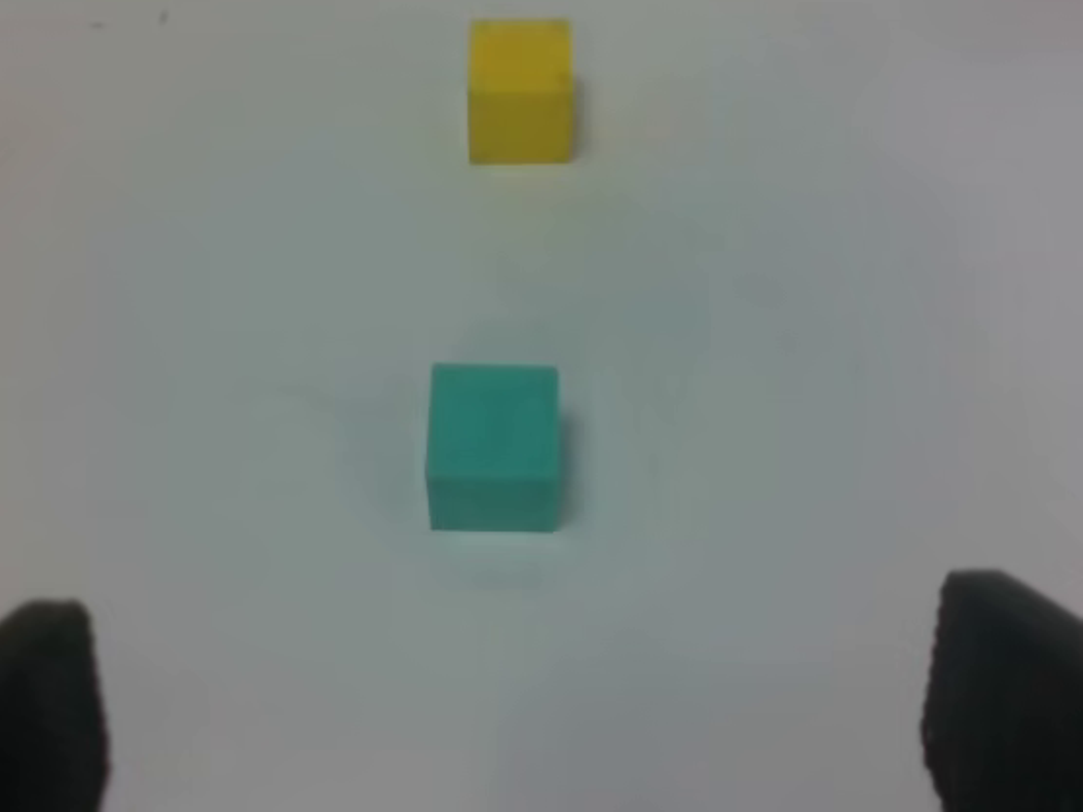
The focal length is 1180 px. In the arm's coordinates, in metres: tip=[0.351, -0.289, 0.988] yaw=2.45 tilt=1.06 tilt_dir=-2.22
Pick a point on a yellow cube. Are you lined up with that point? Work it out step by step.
Yellow cube: pixel (522, 88)
Going straight down, the gripper lands: below the image
Gap right in the image ≈ 0.018 m
Gap up in the image ≈ 0.300 m
Image right, in the arm's axes = (cos(yaw), sin(yaw)) = (cos(2.45), sin(2.45)) = (-0.770, 0.638)
Image up, in the arm's axes = (-sin(yaw), cos(yaw)) = (-0.638, -0.770)
Move = gap right × image right + gap up × image up = 0.018 × (-0.770, 0.638) + 0.300 × (-0.638, -0.770) = (-0.205, -0.220) m
Target = tip + move = (0.351, -0.289) + (-0.205, -0.220) = (0.146, -0.509) m
Length of the move = √((-0.205)² + (-0.220)²) = 0.301 m
Lined up (within 0.02 m)? 0.301 ≥ 0.02, so no
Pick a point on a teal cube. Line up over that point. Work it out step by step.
Teal cube: pixel (495, 444)
Going straight down, the gripper lands: below the image
Gap right in the image ≈ 0.003 m
Gap up in the image ≈ 0.147 m
Image right, in the arm's axes = (cos(yaw), sin(yaw)) = (cos(2.45), sin(2.45)) = (-0.770, 0.638)
Image up, in the arm's axes = (-sin(yaw), cos(yaw)) = (-0.638, -0.770)
Move = gap right × image right + gap up × image up = 0.003 × (-0.770, 0.638) + 0.147 × (-0.638, -0.770) = (-0.096, -0.111) m
Target = tip + move = (0.351, -0.289) + (-0.096, -0.111) = (0.255, -0.400) m
Length of the move = √((-0.096)² + (-0.111)²) = 0.147 m
Already lined up (within 0.02 m)? 0.147 ≥ 0.02, so no
